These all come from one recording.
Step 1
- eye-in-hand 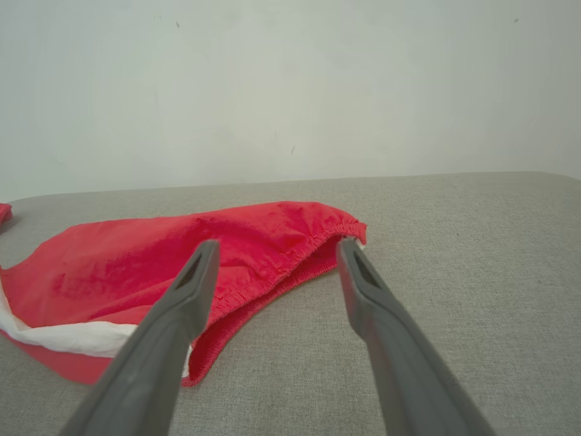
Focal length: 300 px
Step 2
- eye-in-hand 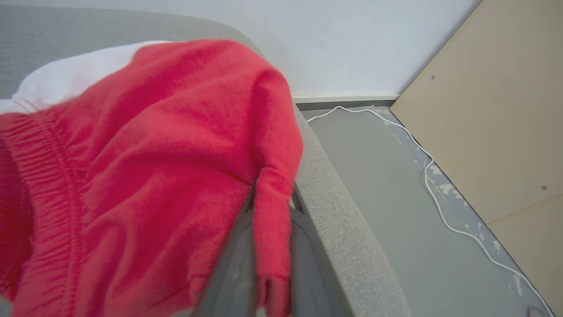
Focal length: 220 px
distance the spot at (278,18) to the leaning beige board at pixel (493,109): 660 mm.
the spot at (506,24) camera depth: 551 mm.
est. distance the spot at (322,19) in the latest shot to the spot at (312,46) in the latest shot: 72 mm.
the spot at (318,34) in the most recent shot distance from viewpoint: 571 mm.
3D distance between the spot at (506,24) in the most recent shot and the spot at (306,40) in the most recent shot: 555 mm.
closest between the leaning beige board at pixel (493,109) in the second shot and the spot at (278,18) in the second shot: The spot at (278,18) in the second shot.
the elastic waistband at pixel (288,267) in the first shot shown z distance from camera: 253 mm.
